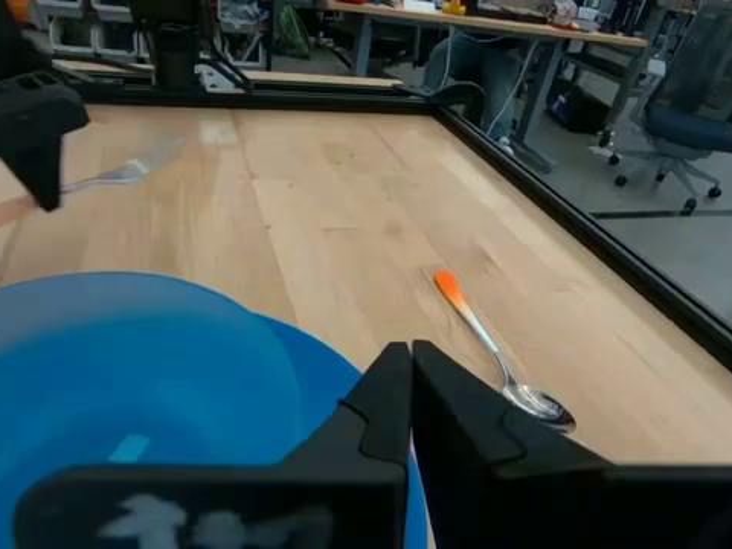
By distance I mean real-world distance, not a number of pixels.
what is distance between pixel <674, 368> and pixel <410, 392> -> Pixel <410, 392> lies at a distance from pixel <674, 368> of about 35.7 centimeters.
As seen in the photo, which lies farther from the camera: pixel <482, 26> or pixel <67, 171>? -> Of pixel <482, 26> and pixel <67, 171>, the more distant from the viewpoint is pixel <482, 26>.
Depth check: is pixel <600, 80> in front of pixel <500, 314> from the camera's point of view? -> no
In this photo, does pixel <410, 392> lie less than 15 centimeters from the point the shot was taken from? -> yes
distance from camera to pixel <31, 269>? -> The camera sees pixel <31, 269> at a depth of 33.6 centimeters.
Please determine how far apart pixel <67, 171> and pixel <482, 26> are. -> Pixel <67, 171> and pixel <482, 26> sit about 225.7 centimeters from each other.
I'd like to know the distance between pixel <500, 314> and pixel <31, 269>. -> From pixel <500, 314> to pixel <31, 269> it is 34.1 centimeters.
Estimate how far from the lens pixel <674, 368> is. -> The depth of pixel <674, 368> is 35.9 centimeters.
